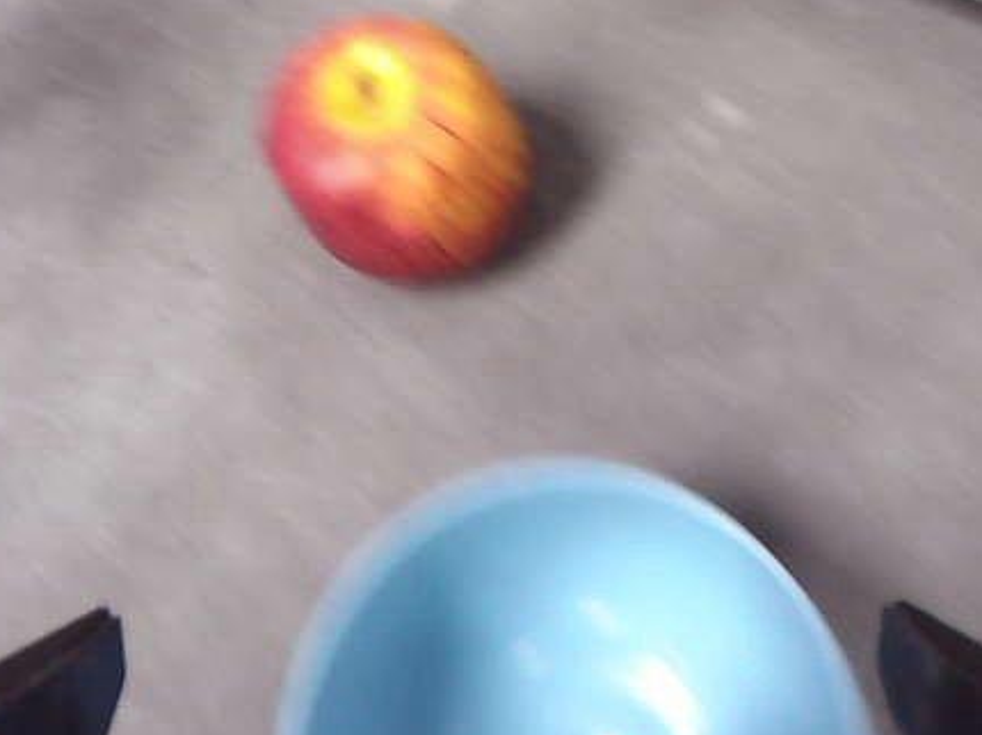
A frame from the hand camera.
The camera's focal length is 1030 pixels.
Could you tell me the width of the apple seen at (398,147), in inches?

I'd estimate 2.7 inches.

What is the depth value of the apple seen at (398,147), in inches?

About 11.2 inches from the camera.

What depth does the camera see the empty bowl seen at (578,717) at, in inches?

The camera is 10.3 inches from the empty bowl seen at (578,717).

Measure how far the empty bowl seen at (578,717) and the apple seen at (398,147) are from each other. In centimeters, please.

Around 16.0 centimeters, point to point.

